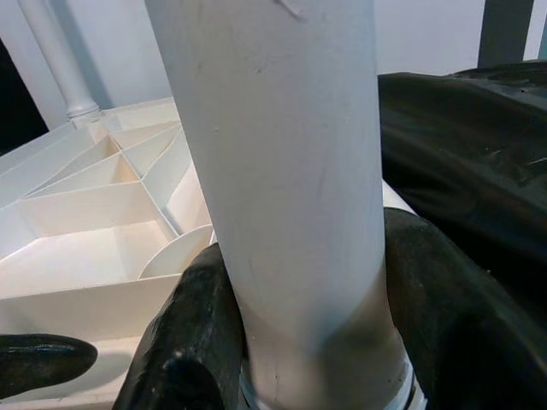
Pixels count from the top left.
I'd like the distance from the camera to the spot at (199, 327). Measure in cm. About 6.2cm.
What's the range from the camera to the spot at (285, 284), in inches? About 2.5in.
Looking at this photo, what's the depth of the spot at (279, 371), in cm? About 7.4cm.
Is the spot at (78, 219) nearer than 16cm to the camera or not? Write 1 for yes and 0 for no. 0
